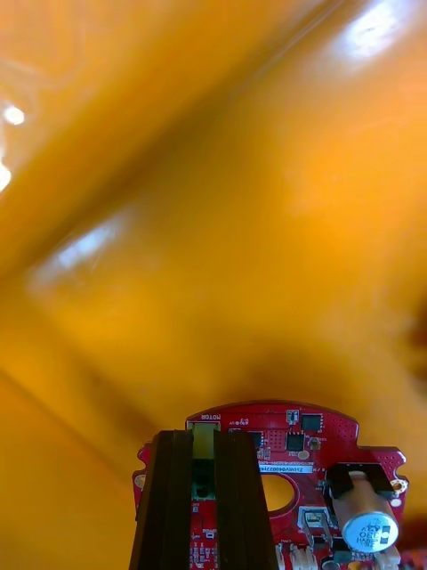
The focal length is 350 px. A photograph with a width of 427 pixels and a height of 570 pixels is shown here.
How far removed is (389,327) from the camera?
110 millimetres

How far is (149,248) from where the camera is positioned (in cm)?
11.1

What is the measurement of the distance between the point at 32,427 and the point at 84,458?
2.9 centimetres

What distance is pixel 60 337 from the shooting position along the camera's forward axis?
13.5cm

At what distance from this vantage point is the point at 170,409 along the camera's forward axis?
0.469 ft

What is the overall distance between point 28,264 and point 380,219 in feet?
0.37

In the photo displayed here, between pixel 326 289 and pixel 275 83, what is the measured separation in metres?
0.06

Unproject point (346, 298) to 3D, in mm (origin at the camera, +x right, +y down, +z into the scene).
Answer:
(44, 7, 108)

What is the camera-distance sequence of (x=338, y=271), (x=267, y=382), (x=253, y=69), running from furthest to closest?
(x=267, y=382) → (x=338, y=271) → (x=253, y=69)

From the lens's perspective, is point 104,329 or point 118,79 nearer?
point 118,79

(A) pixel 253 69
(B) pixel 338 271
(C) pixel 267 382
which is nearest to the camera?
(A) pixel 253 69

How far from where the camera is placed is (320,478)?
0.386 feet

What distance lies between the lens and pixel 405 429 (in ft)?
0.42

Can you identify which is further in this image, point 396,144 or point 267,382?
point 267,382

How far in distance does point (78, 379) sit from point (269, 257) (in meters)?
0.10

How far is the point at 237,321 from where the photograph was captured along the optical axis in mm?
118

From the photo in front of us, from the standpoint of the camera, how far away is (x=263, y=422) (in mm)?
115

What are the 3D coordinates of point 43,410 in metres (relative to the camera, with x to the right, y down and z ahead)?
(-0.073, 0.060, 0.155)

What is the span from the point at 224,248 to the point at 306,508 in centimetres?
9.4

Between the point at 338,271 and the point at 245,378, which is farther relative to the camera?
the point at 245,378

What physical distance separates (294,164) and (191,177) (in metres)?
0.03

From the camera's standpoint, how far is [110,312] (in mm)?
125

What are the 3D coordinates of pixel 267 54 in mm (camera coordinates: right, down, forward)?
(15, -53, 82)
